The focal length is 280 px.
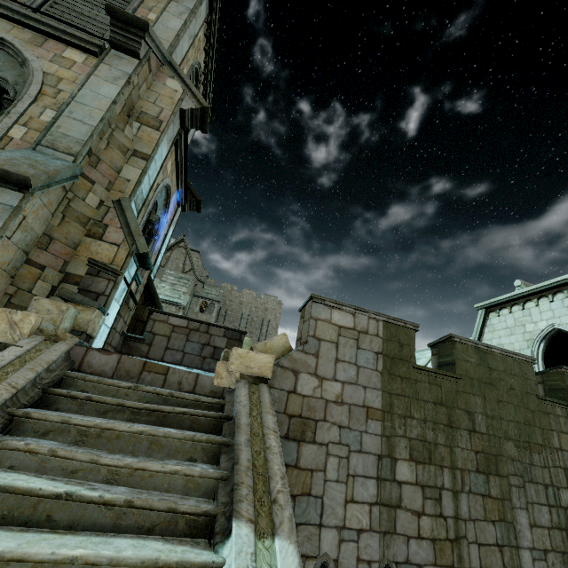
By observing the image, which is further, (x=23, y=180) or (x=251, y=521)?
(x=23, y=180)

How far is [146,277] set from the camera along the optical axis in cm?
968

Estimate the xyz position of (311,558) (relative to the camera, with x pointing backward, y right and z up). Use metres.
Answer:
(-3.84, 0.37, -3.71)

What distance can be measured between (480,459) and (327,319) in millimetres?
3746

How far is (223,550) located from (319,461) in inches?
92.7

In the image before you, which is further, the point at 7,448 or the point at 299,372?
the point at 299,372

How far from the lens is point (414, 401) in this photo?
516 cm

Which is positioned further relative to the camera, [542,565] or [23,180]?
[542,565]

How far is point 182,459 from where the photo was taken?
307 centimetres

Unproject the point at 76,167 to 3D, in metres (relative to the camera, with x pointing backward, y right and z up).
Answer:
(-5.37, -3.92, 2.21)

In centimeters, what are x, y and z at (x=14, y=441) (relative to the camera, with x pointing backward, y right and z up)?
(-252, -239, -140)

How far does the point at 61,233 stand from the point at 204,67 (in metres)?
10.9

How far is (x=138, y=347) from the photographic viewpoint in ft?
23.8

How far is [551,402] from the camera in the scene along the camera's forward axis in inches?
243

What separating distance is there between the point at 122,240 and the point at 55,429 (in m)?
4.03

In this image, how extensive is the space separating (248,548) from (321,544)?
2.47 meters

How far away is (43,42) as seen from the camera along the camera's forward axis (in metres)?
6.26

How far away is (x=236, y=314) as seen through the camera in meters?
41.4

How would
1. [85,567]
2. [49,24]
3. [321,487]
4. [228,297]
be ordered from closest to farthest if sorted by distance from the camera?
[85,567]
[321,487]
[49,24]
[228,297]

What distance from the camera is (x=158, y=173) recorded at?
296 inches

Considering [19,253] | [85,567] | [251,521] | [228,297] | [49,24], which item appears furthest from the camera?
[228,297]

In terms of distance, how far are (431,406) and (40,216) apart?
7731 mm

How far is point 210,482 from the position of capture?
281cm
